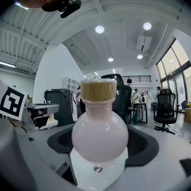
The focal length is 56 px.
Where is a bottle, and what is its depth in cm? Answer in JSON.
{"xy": [100, 136], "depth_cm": 4.7}
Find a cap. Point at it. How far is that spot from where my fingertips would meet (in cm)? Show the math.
Where the fingertips would meet: pixel (96, 122), depth ≈ 10.7 cm
Cap: pixel (99, 91), depth ≈ 4.7 cm
Ahead = object depth - fingertip depth = 4.7 - 10.7 = -6.0 cm
Right of the fingertips ≈ 0.7 cm
Down from the fingertips ≈ -5.7 cm
Distance = √(ahead² + right² + down²) = √((-6.0)² + 0.7² + (-5.7)²) = 8.3 cm
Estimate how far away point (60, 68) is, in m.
2.100
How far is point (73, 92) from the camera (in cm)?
141.7
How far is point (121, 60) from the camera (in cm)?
570.1
